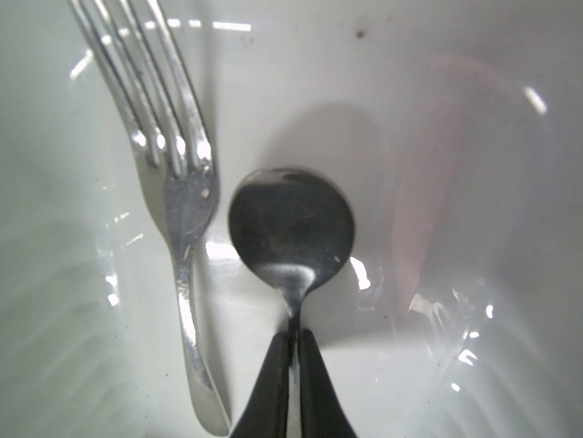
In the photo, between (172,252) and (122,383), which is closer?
(172,252)

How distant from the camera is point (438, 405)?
102mm

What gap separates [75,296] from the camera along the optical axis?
83 millimetres

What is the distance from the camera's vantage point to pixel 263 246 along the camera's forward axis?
0.251 ft

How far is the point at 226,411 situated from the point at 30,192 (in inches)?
4.59

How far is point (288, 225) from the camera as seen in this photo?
7.3 cm

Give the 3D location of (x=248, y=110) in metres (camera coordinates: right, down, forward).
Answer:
(-0.011, -0.025, 0.060)

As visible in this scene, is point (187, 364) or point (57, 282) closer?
point (57, 282)

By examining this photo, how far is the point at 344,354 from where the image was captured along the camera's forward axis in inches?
3.80

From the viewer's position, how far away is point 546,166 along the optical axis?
5.7cm

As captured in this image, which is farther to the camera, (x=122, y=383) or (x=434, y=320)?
(x=122, y=383)

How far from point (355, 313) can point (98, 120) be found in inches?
3.74

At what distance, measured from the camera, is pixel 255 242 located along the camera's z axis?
7.6cm

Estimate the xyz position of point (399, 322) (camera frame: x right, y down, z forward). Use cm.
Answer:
(3.8, 3.4, 8.7)

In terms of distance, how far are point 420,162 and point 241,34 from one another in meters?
0.051

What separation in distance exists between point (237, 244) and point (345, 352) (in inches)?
2.29

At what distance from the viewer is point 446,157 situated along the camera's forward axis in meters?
0.060

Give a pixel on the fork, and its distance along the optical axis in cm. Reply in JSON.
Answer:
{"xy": [184, 212], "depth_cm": 7.5}

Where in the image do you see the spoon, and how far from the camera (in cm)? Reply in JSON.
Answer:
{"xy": [291, 223], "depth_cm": 7.2}
